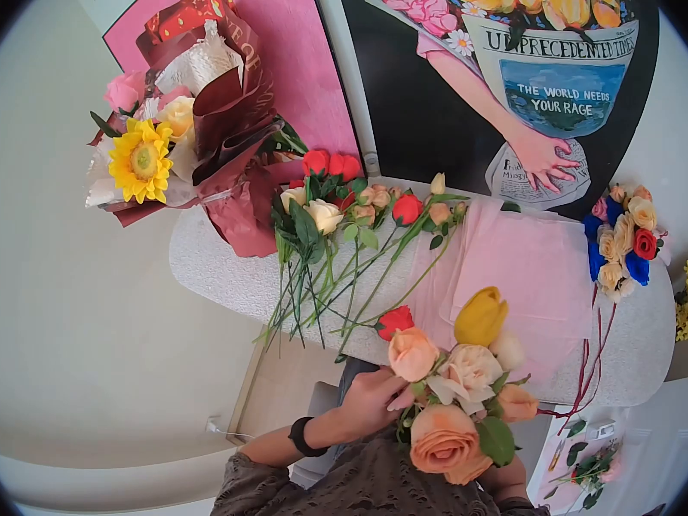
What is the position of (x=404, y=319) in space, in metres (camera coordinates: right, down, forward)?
(0.085, 0.087, 0.360)

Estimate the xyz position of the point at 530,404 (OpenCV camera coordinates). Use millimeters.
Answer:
(114, 89, 112)

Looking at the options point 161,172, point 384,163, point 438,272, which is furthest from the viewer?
point 384,163

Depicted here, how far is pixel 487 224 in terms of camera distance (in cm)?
39.6

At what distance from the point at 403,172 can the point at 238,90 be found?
36.2 centimetres

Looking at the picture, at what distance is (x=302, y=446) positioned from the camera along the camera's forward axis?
12.12 inches

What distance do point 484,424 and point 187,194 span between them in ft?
1.319

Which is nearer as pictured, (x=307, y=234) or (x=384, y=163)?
(x=307, y=234)

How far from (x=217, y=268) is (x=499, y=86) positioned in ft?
2.105

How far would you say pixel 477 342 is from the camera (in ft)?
0.490

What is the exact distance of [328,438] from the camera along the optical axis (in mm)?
289

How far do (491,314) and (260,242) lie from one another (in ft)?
1.395

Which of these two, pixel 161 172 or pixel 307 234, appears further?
pixel 307 234

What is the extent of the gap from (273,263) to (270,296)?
68 mm

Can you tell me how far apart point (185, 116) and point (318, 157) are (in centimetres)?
28.2

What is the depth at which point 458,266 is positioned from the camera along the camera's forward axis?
388mm

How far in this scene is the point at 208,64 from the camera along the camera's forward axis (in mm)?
232

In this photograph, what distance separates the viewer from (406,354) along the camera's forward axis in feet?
0.425

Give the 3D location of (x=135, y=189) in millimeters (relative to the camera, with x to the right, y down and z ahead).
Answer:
(-230, -78, 217)

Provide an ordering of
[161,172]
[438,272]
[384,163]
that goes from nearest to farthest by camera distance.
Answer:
[161,172]
[438,272]
[384,163]

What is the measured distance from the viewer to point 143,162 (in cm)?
22.9

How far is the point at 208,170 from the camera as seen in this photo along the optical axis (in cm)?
26.4
